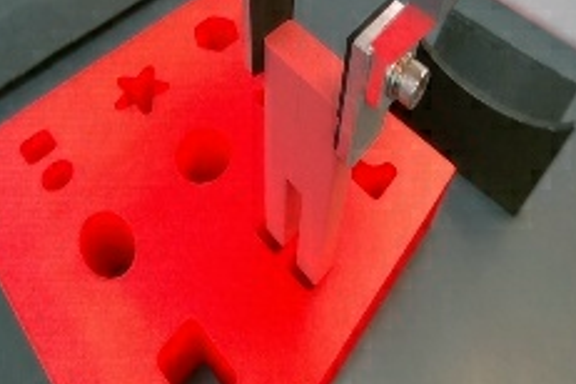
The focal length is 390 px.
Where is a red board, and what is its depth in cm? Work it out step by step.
Position in the image: (118, 215)
Endpoints: (17, 115), (335, 369)
Size in pixels = sqrt((335 - 17)**2 + (369 - 115)**2) = 407 px
Real size ~ 23.4 cm
Depth = focal length * real size / size in pixels = 390 * 23.4 / 407 = 22.4 cm
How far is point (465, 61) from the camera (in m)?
0.360
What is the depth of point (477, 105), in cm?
28.0
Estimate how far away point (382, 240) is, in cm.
22.4
